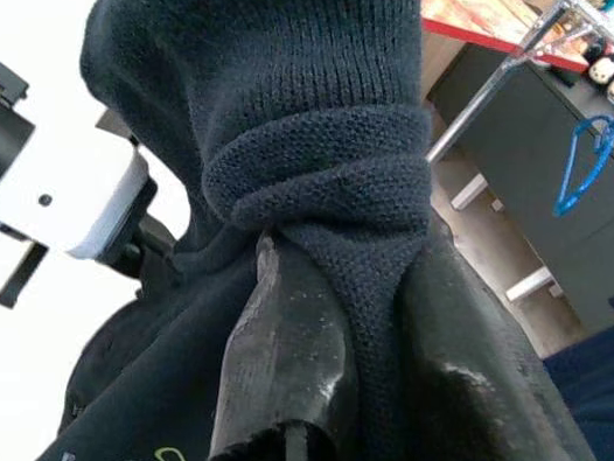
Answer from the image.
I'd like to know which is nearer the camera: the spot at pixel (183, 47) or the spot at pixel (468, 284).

The spot at pixel (468, 284)

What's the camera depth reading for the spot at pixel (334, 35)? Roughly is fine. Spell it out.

Three inches

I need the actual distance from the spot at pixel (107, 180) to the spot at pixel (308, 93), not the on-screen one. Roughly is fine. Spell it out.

Six inches

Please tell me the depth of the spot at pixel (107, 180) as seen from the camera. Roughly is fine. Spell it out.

Seven inches

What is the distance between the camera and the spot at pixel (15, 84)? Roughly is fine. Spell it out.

Eight inches

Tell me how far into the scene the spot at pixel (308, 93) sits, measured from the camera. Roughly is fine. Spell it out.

Three inches

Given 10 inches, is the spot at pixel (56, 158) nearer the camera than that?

Yes

